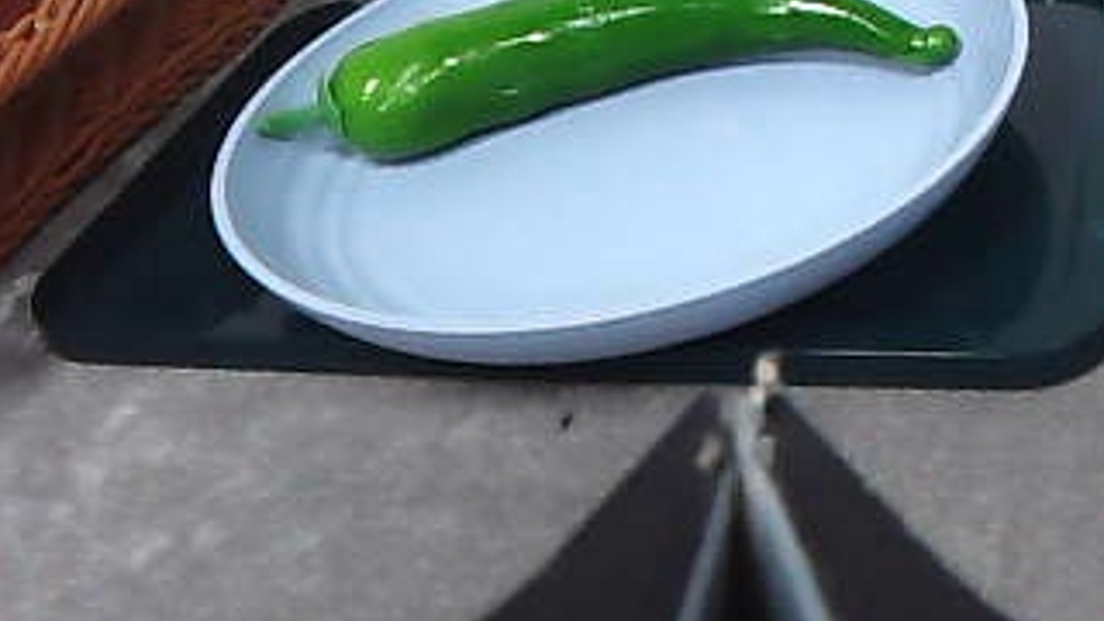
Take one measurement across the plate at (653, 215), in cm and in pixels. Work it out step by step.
True size ≈ 18.9 cm
Edges: (228, 251), (1024, 13)
Size in pixels = sqrt((1024 - 228)^2 + (251 - 13)^2) = 831 px
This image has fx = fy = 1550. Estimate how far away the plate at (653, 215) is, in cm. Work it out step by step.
Depth = focal length * true size / size in pixels = 1550 * 18.9 / 831 = 35.3 cm
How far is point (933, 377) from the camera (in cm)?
31.1
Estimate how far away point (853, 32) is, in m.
0.395
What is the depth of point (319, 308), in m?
0.320
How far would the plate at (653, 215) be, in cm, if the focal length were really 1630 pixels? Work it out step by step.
Depth = focal length * true size / size in pixels = 1630 * 18.9 / 831 = 37.1 cm
